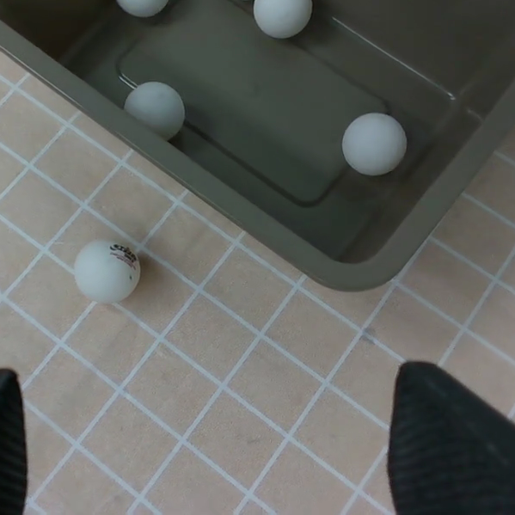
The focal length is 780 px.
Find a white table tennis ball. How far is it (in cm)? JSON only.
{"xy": [107, 262], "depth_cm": 46.0}
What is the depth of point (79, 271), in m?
0.467
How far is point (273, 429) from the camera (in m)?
0.462
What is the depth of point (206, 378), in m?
0.473
